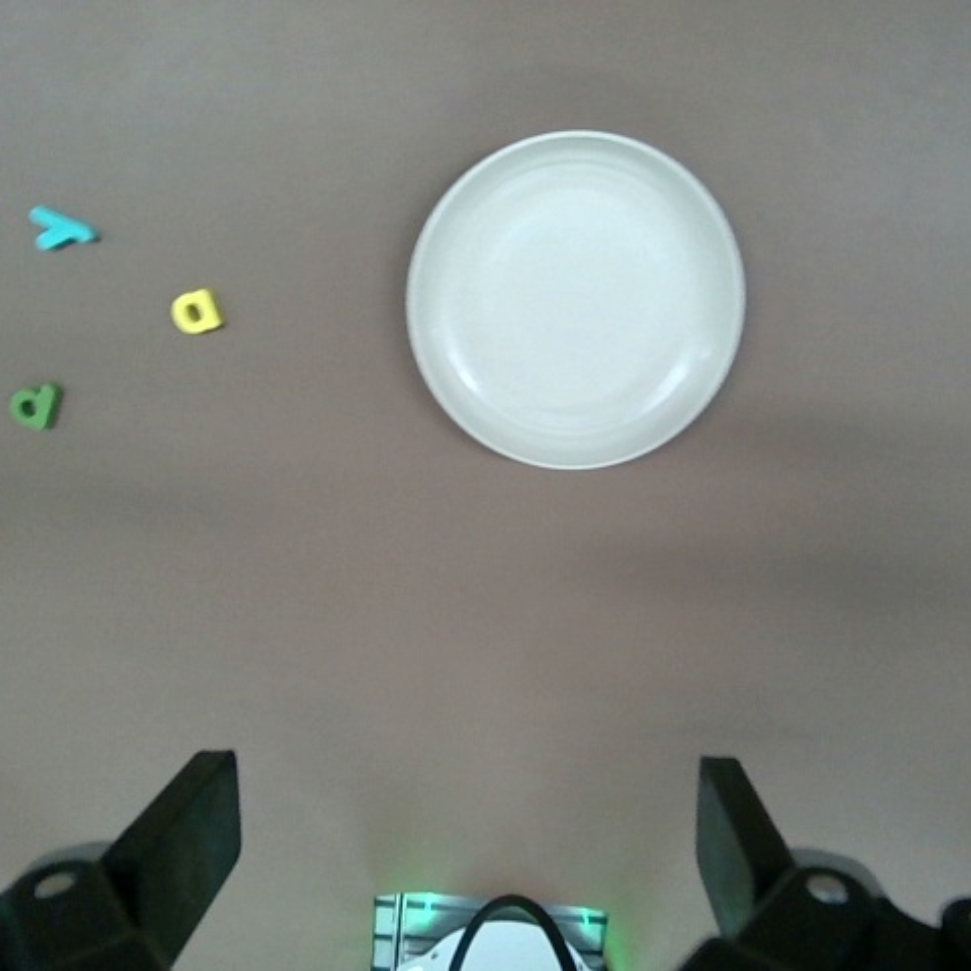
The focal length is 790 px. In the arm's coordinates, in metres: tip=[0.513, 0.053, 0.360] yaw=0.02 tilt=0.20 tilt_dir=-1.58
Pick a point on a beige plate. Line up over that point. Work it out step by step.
Beige plate: pixel (575, 298)
Going straight down, the gripper lands at: (506, 409)
Gap right in the picture ~ 0.043 m
Gap up in the picture ~ 0.068 m
Picture right, in the arm's axes = (cos(yaw), sin(yaw)) = (cos(0.02), sin(0.02)) = (1.000, 0.020)
Picture up, in the arm's axes = (-sin(yaw), cos(yaw)) = (-0.020, 1.000)
Move = gap right * picture right + gap up * picture up = 0.043 * (1.000, 0.020) + 0.068 * (-0.020, 1.000) = (0.042, 0.069) m
Target = tip + move = (0.513, 0.053) + (0.042, 0.069) = (0.555, 0.122) m
Distance to move = sqrt(0.042**2 + 0.069**2) = 0.081 m
Lined up before the move (within 0.02 m)? 0.081 >= 0.02, so no
